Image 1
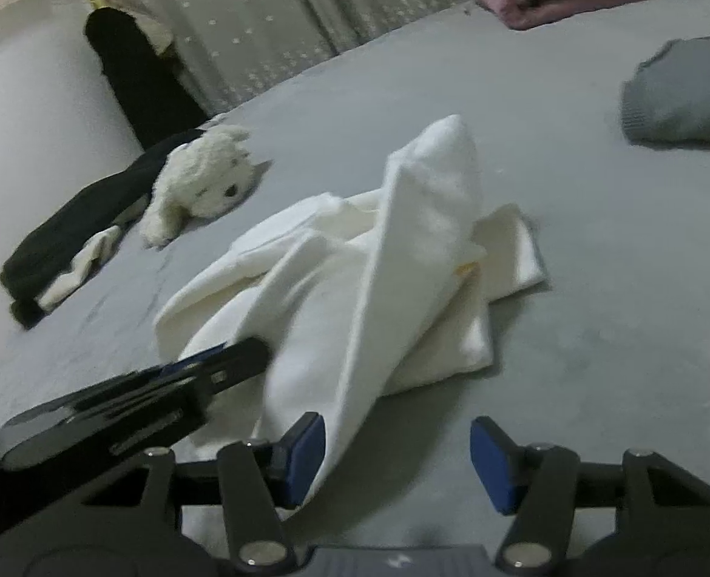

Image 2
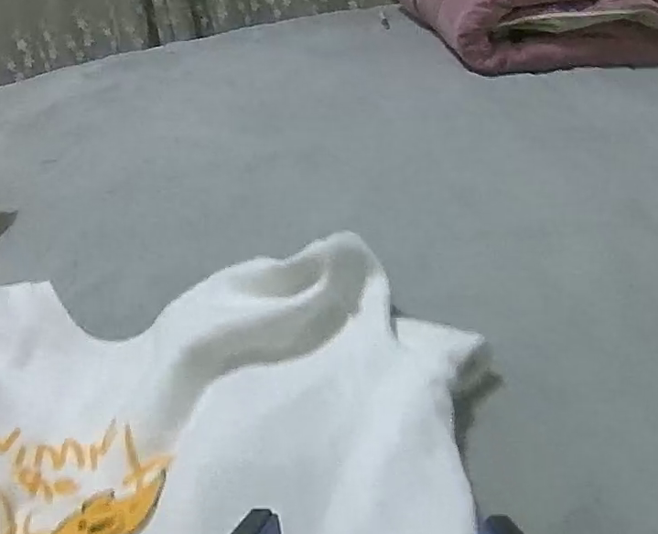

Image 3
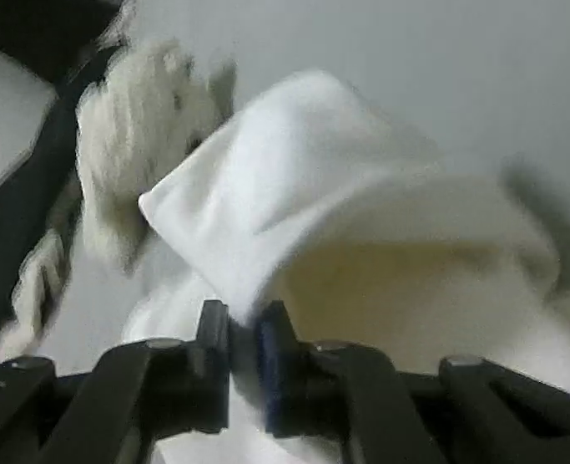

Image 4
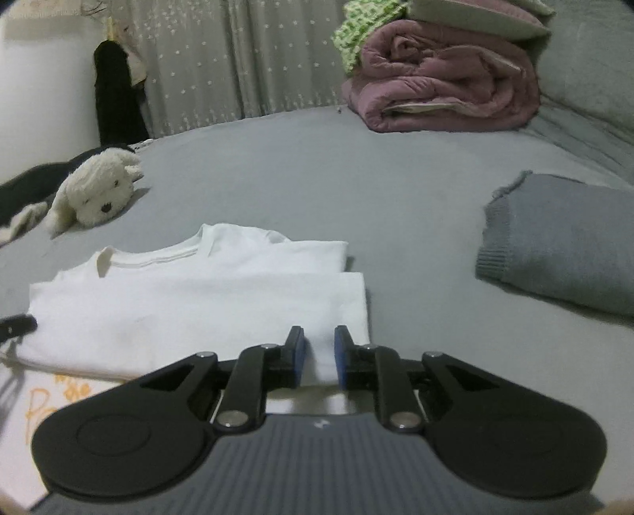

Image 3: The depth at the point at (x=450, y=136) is 0.280 m.
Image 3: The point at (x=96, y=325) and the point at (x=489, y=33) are 0.503 m apart.
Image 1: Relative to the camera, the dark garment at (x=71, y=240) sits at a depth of 0.878 m.
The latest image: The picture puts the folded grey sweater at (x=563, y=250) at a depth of 0.154 m.
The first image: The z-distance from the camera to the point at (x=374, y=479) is 0.206 m.
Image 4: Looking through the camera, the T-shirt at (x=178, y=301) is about 0.177 m away.
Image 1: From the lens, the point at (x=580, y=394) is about 0.183 m away.
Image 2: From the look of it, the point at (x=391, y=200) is 0.450 m from the camera.
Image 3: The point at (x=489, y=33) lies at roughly 0.279 m from the camera.
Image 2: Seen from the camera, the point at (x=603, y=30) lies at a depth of 0.701 m.
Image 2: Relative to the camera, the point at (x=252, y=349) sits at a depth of 0.278 m.
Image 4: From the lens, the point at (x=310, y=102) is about 1.904 m away.
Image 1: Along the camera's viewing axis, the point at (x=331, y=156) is 0.580 m out.
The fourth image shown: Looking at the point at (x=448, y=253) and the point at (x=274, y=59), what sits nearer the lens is the point at (x=448, y=253).
